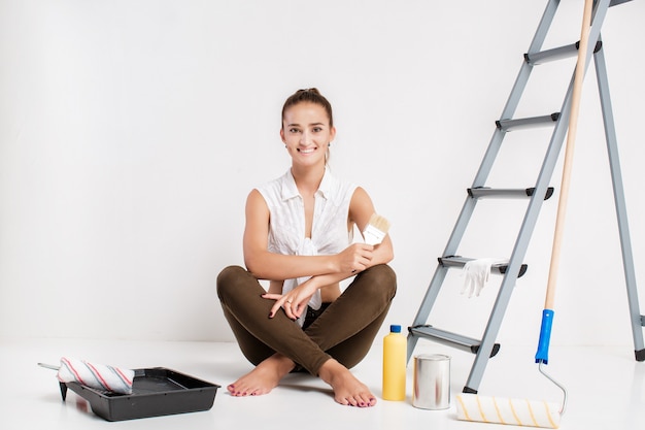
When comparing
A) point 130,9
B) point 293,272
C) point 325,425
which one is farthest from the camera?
point 130,9

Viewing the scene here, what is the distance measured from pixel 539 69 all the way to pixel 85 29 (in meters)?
2.15

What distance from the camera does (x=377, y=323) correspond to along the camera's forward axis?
2744mm

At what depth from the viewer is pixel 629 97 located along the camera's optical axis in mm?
3793

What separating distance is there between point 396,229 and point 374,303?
1157 mm

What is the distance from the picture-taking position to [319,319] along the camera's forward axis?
2.63 m

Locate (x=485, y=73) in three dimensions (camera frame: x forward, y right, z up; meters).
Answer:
(3.74, 0.78, 0.67)

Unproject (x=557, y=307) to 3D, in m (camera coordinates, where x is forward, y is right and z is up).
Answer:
(3.79, 1.14, -0.45)

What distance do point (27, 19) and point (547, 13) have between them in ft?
7.65

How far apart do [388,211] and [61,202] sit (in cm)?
154

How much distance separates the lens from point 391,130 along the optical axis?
3727 mm

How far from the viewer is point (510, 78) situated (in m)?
3.74

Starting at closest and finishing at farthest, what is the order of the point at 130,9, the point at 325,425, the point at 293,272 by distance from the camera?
the point at 325,425, the point at 293,272, the point at 130,9

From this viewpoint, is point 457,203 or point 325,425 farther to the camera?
point 457,203

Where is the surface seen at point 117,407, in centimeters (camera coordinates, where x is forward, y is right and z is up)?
(213, -55, -52)

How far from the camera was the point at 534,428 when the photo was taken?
2152 mm

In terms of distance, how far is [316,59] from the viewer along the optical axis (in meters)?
3.71

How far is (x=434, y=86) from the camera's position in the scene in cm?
373

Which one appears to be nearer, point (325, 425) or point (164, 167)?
point (325, 425)

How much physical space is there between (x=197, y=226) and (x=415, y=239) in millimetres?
1036

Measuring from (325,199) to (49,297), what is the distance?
1.57 metres

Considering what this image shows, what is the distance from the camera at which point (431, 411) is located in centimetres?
232

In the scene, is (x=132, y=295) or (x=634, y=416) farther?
(x=132, y=295)
